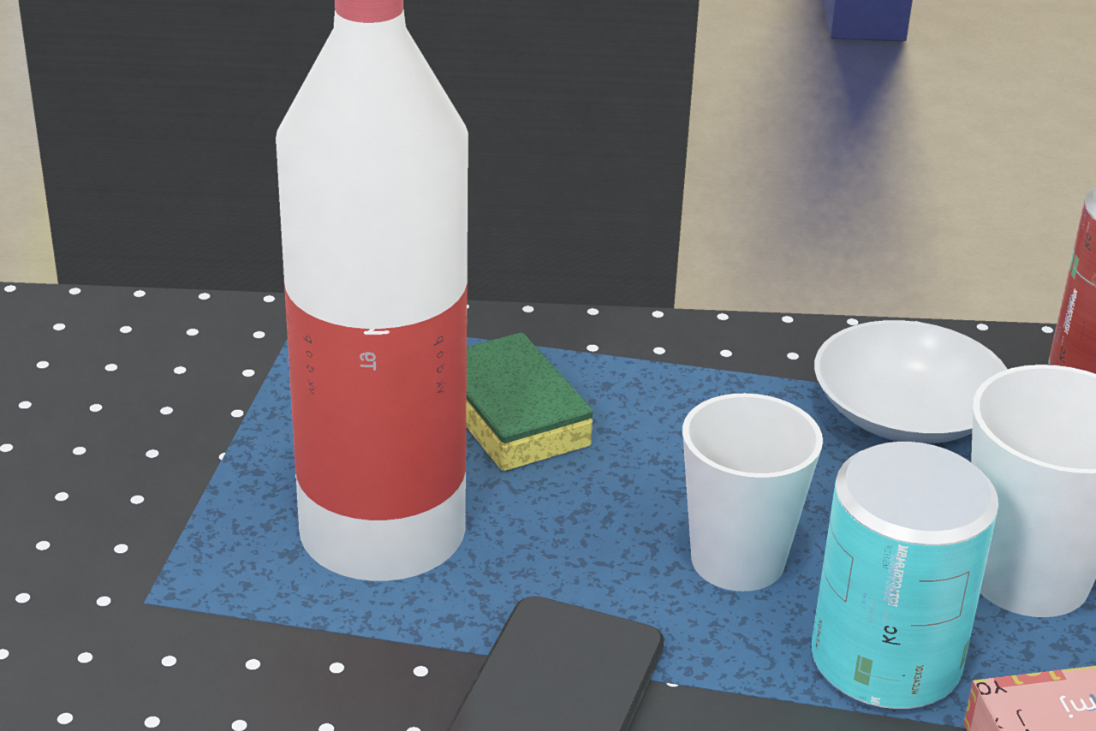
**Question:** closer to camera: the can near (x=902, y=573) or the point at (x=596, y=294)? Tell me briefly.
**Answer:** Should be the can near (x=902, y=573).

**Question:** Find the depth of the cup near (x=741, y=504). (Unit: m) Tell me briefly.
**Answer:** 0.916 m.

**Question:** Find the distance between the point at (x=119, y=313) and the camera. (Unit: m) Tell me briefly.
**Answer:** Close to 1.153 m.

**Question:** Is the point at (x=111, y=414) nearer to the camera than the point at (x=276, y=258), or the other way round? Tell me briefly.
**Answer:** That would be the point at (x=111, y=414).

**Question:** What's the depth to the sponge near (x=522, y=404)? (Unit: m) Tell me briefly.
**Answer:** That's 1.042 m.

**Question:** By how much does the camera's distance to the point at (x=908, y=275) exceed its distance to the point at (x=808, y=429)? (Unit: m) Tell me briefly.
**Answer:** Depth difference is 1.762 m.

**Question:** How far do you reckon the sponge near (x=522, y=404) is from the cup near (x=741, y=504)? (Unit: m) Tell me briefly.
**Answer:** Straight line: 0.173 m.

